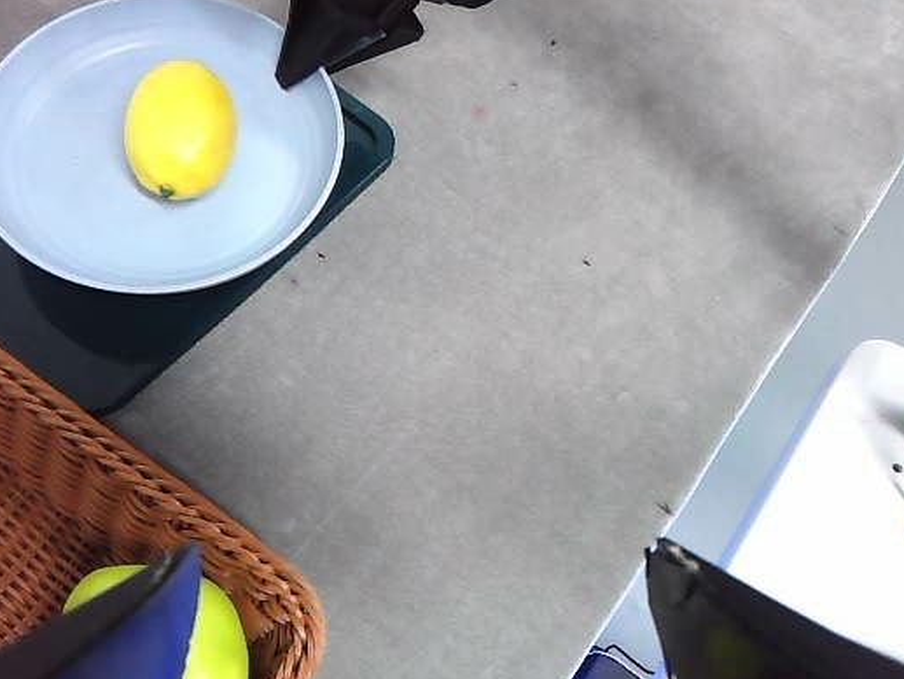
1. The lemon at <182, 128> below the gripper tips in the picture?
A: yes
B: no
B
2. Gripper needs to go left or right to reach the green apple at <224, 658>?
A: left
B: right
A
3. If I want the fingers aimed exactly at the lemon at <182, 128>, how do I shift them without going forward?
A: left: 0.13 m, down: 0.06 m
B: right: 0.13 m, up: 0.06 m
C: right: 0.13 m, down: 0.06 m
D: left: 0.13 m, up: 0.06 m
D
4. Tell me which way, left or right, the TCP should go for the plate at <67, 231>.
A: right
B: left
B
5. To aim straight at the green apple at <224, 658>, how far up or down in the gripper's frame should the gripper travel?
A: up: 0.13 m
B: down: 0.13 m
B
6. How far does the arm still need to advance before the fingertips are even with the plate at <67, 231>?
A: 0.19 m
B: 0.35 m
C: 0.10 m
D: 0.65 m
B
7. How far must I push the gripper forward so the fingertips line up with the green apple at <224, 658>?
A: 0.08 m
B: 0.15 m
B
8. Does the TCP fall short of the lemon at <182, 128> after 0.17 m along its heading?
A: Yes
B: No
A
